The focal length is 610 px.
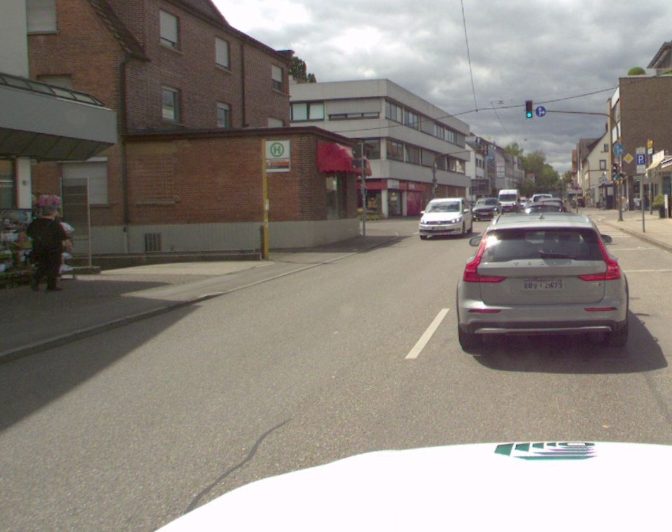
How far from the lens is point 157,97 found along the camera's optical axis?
2660cm

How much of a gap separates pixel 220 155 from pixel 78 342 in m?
15.2

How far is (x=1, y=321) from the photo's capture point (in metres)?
11.0

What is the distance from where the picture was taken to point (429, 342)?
7.14 metres

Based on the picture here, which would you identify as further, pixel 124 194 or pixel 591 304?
pixel 124 194

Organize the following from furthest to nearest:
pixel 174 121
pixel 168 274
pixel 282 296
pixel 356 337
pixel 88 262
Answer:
pixel 174 121 → pixel 88 262 → pixel 168 274 → pixel 282 296 → pixel 356 337

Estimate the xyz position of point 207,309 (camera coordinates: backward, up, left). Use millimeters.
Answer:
(-11430, -661, 1890)

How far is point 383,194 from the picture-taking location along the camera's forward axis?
56.6 meters

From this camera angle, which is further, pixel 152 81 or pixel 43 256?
pixel 152 81

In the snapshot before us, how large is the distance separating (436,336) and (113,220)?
65.8 feet

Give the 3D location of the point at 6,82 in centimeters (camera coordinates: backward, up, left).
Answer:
(-1358, 342, 569)

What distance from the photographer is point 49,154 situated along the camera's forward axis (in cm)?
1479

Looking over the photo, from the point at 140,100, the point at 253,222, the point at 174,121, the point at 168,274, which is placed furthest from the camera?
the point at 174,121

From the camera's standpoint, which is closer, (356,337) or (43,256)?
(356,337)

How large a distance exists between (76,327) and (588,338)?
7.06 m

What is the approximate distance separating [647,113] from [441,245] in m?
32.1

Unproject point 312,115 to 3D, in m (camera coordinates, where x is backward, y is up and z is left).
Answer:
(-58.85, 13.60, 1.66)

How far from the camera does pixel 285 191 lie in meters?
23.2

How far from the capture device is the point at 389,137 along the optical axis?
185ft

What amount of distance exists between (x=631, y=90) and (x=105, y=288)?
4286cm

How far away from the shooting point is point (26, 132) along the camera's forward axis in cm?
1387

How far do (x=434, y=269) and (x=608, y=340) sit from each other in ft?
29.4

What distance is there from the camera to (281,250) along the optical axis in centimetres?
2295
